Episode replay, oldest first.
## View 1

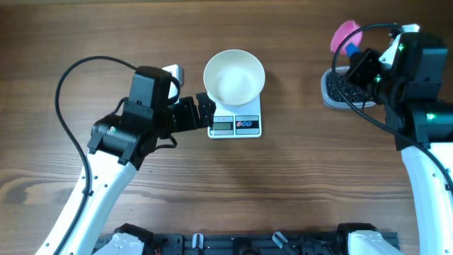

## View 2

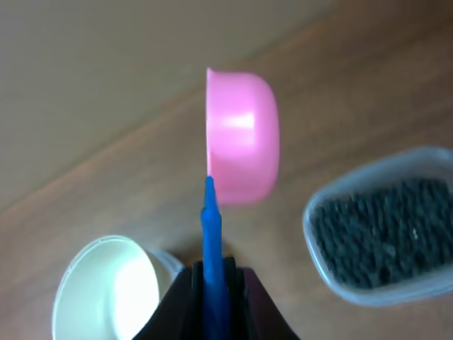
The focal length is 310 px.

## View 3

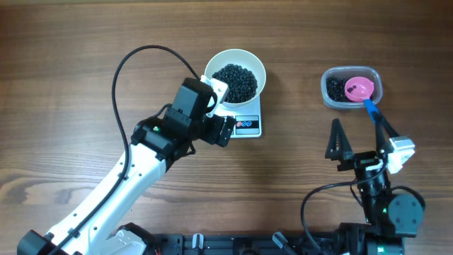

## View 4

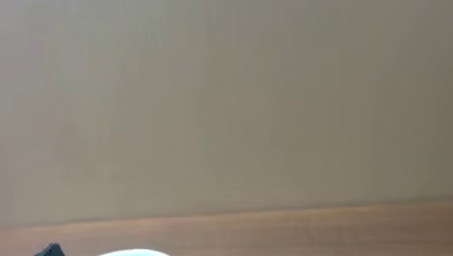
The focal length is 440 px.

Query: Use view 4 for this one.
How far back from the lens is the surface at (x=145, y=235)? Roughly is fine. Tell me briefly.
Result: 0.72 meters.
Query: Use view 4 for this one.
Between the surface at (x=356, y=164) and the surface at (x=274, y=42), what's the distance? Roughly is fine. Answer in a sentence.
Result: It comes to 0.22 meters.
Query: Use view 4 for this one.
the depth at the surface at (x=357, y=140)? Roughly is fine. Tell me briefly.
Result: Roughly 0.62 meters.
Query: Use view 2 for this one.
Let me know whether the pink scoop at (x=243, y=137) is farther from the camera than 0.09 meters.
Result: Yes
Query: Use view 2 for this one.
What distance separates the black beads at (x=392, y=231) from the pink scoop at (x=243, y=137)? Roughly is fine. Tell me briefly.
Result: 0.24 meters
